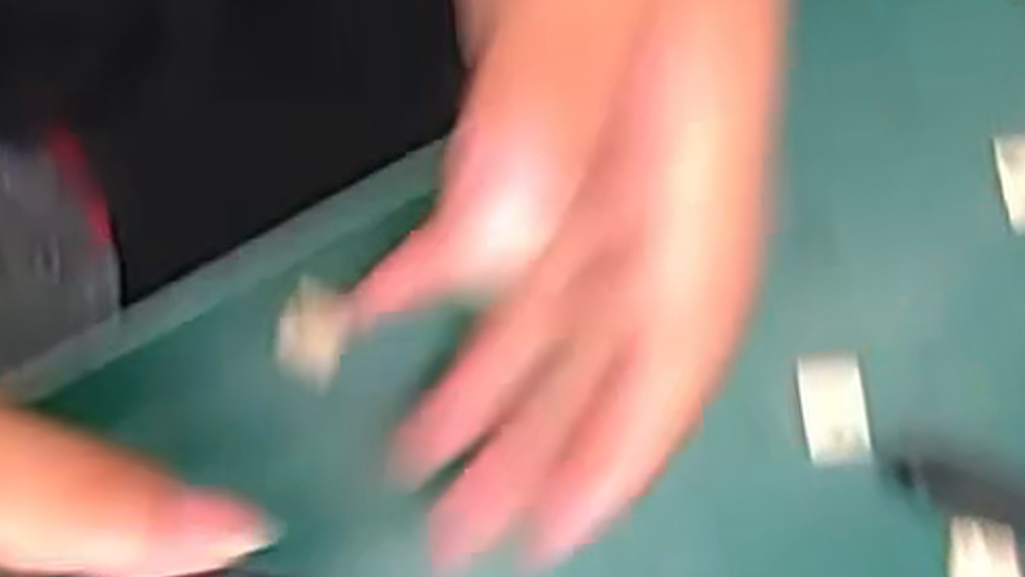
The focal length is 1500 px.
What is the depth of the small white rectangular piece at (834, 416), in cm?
37.1
